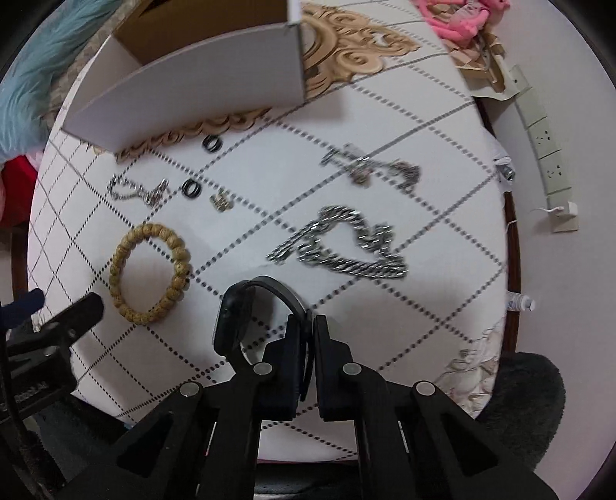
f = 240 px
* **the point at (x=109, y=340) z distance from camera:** 0.146 metres
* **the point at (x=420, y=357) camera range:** 0.131 metres
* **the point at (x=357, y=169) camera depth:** 0.135 metres
